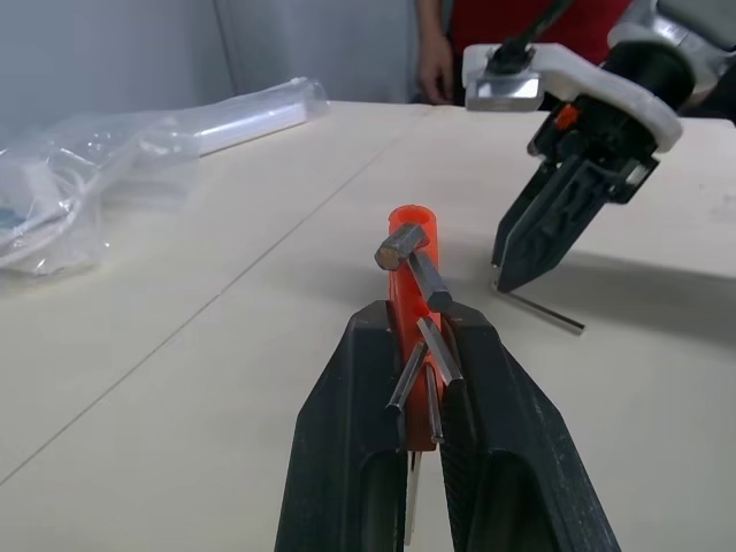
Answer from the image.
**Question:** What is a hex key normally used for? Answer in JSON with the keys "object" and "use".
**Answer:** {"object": "hex key", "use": "turning screws and bolts that have a hexagonal socket"}

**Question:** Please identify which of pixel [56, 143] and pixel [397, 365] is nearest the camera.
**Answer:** pixel [397, 365]

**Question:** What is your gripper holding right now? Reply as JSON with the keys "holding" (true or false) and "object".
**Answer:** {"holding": true, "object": "orange-red holder with metal hex keys"}

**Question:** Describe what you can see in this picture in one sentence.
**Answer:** My black gripper fingers hold an orange-red holder with several metal hex keys above a pale tabletop, while another robot gripper is at a loose hex key on the table, with a clear plastic bag to the left and a person in red in the background.

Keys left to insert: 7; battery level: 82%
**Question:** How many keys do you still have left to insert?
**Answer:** I have 7 keys left to insert.

